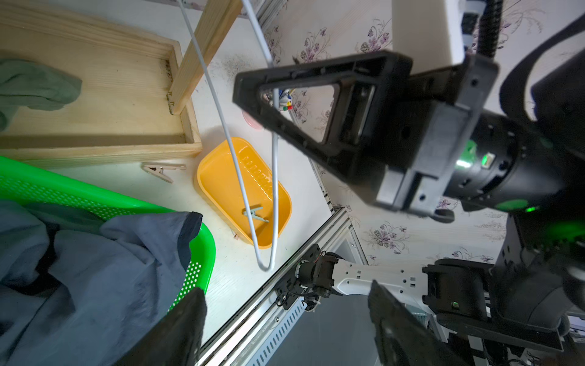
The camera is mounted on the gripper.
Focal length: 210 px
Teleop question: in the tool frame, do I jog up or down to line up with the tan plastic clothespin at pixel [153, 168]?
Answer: down
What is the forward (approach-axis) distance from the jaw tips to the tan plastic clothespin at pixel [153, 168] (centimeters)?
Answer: 31.8 centimeters
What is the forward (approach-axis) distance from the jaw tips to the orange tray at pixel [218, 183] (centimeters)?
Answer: 37.7 centimeters
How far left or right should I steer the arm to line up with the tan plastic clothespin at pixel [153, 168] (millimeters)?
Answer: 274 millimeters left
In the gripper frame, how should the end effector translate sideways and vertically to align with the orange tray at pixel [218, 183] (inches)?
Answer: 6.7 inches left and 5.6 inches down
